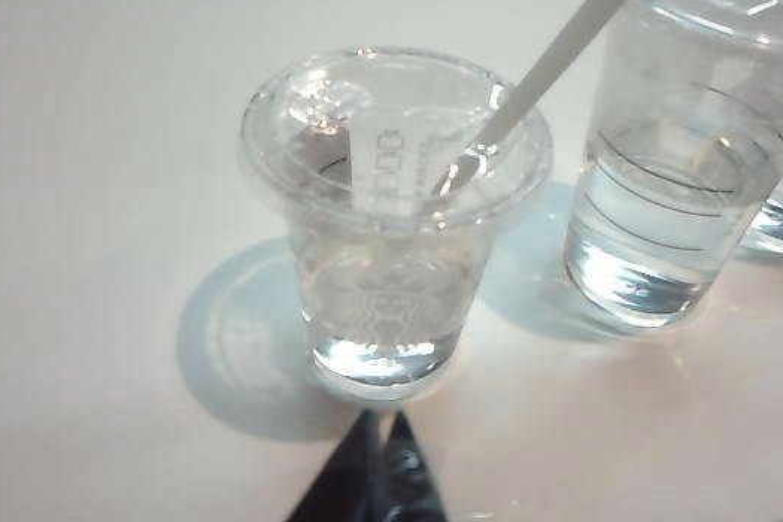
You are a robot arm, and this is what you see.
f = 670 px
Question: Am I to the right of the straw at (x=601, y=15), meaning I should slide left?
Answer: no

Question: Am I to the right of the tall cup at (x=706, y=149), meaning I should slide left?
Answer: no

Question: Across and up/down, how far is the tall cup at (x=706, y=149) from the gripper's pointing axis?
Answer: right: 0.094 m, then down: 0.027 m

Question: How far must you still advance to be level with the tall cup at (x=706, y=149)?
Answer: 0.138 m

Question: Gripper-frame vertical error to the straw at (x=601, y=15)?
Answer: up: 0.028 m

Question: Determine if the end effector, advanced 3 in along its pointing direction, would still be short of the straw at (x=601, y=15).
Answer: yes

